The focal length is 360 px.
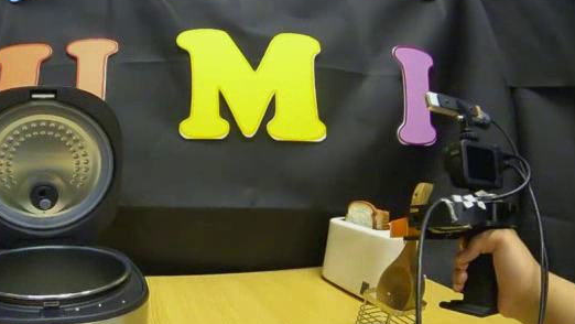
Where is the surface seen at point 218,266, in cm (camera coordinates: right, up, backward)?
(-14.7, -26.7, -75.3)

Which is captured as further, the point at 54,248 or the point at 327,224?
the point at 327,224

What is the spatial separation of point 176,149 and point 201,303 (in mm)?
358

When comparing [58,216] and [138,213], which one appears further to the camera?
[138,213]

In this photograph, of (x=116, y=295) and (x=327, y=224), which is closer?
(x=116, y=295)

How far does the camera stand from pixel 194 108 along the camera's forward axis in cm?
71.8

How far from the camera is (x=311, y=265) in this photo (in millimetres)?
834

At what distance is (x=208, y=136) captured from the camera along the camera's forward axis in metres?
0.725

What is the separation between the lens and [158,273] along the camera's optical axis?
2.307 feet

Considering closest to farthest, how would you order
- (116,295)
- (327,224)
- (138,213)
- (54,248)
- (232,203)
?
(116,295) < (54,248) < (138,213) < (232,203) < (327,224)

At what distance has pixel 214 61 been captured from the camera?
73.0 centimetres

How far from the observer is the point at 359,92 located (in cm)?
80.1

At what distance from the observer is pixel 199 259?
0.733 meters

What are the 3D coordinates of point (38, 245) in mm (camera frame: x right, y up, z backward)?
(-313, -120, -350)

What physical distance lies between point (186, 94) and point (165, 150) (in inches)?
5.76

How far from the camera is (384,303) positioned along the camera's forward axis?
0.417 meters

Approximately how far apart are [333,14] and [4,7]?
32.57 inches

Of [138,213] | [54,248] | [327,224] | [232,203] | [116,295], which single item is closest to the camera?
[116,295]

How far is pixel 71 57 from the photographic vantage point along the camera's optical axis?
2.135ft

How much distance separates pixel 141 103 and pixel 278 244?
46.8cm

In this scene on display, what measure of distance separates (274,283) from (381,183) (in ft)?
1.182

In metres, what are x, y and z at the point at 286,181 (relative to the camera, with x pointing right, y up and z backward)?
(-0.001, -0.047, -0.769)

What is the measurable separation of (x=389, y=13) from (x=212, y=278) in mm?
876
